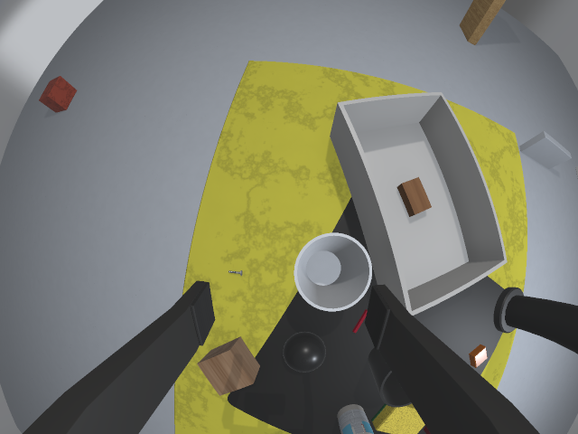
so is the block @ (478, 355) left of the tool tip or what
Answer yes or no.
No

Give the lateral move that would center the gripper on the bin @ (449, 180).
Right 26.1 cm

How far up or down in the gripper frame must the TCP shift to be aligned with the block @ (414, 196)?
Up 2.7 cm

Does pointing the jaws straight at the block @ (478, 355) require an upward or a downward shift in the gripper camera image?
Down

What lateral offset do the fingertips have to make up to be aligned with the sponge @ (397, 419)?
Right 16.9 cm

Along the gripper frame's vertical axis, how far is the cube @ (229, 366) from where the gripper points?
Down 17.3 cm

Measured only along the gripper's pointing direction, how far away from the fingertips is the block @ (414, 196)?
Around 21.4 cm

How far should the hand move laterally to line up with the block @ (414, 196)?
Right 18.0 cm

